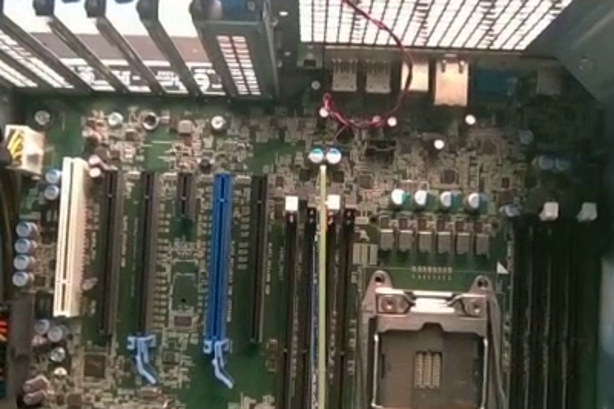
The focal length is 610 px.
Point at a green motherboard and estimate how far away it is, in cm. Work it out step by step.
Position in the image: (427, 197)
Endpoints: (39, 335), (581, 316)
Apparent span = √((581 − 39)² + (335 − 316)²) = 542 px
True span ≈ 29.9 cm
Distance = focal length × true span / apparent span = 610 × 29.9 / 542 = 33.7 cm
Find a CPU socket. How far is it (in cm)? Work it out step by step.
Position in the image: (427, 374)
Endpoints: (358, 365), (499, 372)
Apparent span = √((499 − 358)² + (372 − 365)²) = 141 px
True span ≈ 7.7 cm
Distance = focal length × true span / apparent span = 610 × 7.7 / 141 = 33.3 cm
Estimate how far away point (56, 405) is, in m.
0.34
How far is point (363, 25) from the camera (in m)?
0.28
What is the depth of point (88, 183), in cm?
33.9
